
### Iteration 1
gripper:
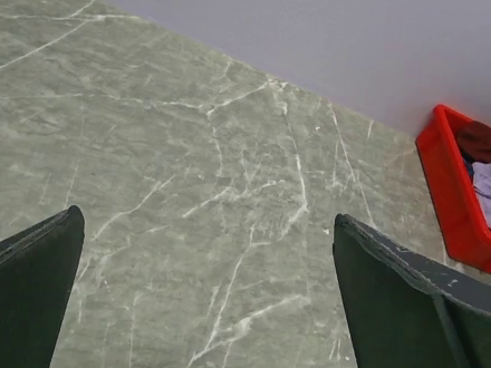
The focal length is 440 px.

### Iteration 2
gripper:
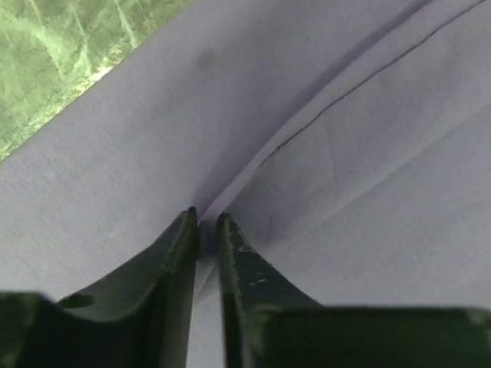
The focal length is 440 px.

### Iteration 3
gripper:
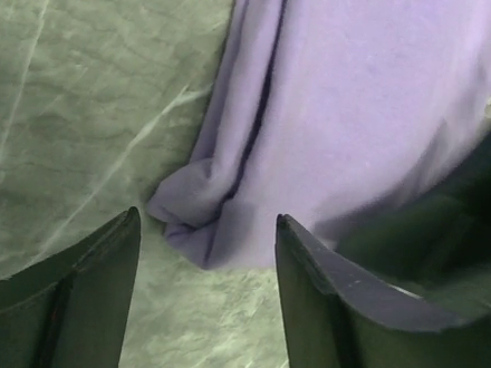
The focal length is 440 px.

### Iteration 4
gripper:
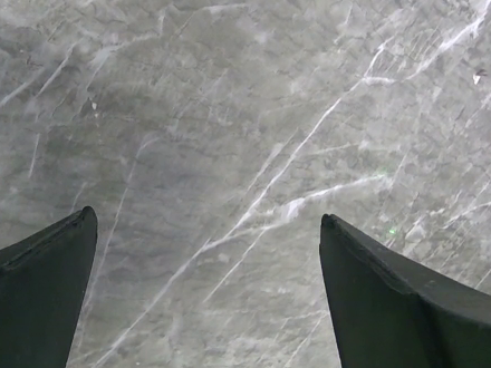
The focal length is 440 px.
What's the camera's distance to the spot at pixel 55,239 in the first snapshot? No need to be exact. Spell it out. five inches
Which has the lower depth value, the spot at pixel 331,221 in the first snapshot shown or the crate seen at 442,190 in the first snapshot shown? the spot at pixel 331,221 in the first snapshot shown
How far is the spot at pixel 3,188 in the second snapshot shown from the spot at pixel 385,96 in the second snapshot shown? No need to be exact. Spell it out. five inches
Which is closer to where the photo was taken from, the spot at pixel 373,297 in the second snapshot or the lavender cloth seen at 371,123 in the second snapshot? the lavender cloth seen at 371,123 in the second snapshot
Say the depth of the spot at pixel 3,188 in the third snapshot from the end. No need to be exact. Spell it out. six inches
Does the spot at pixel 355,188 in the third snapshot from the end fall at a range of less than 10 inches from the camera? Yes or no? yes
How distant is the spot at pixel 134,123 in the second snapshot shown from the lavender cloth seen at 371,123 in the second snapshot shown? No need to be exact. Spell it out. three inches
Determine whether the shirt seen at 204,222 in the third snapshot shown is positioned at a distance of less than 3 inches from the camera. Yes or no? no
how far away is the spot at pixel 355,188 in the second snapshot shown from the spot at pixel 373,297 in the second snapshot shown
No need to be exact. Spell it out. two inches
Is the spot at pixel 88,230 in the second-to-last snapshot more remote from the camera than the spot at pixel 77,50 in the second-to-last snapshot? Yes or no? yes
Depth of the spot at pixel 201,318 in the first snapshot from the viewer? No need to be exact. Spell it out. seventeen inches
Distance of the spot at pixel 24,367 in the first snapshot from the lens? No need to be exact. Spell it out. four inches
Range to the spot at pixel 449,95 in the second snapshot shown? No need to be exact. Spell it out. six inches
